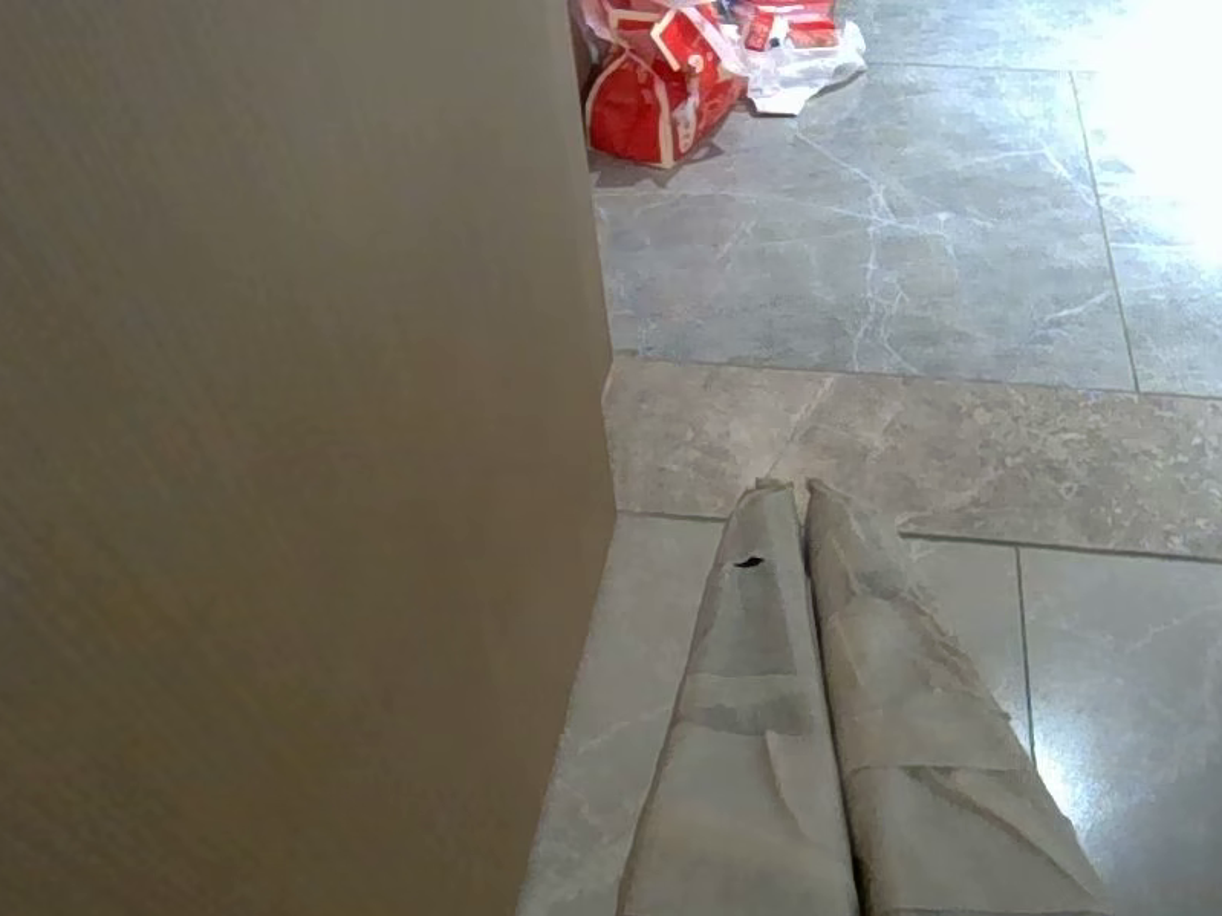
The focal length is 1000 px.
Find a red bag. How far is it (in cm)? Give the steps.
Position in the image: (667, 89)
Endpoints: (602, 66), (736, 98)
Size in the image = sqrt((736 - 602)**2 + (98 - 66)**2) = 138 px
Real size ~ 19.7 cm
Distance = focal length * real size / size in the image = 1000 * 19.7 / 138 = 142.8 cm
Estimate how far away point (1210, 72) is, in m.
1.613
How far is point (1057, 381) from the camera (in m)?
1.135
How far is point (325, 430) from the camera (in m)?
0.416
